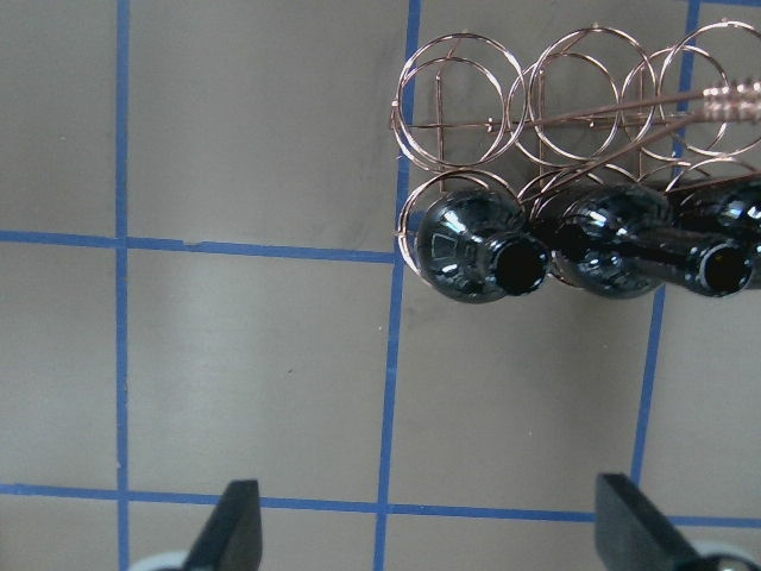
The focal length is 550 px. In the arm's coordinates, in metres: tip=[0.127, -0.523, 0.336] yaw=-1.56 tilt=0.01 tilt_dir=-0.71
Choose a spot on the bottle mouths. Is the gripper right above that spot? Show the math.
Bottle mouths: pixel (517, 263)
Spot straight below the gripper: (395, 319)
Offset right in the image ≈ 0.048 m
Offset up in the image ≈ 0.061 m
Image right, in the arm's axes = (cos(yaw), sin(yaw)) = (cos(-1.56), sin(-1.56)) = (0.011, -1.000)
Image up, in the arm's axes = (-sin(yaw), cos(yaw)) = (1.000, 0.011)
Move = offset right × image right + offset up × image up = 0.048 × (0.011, -1.000) + 0.061 × (1.000, 0.011) = (0.062, -0.047) m
New position = tip + move = (0.127, -0.523) + (0.062, -0.047) = (0.189, -0.570) m
Distance to move = √(0.062² + (-0.047)²) = 0.078 m
Lined up (within 0.02 m)? 0.078 ≥ 0.02, so no
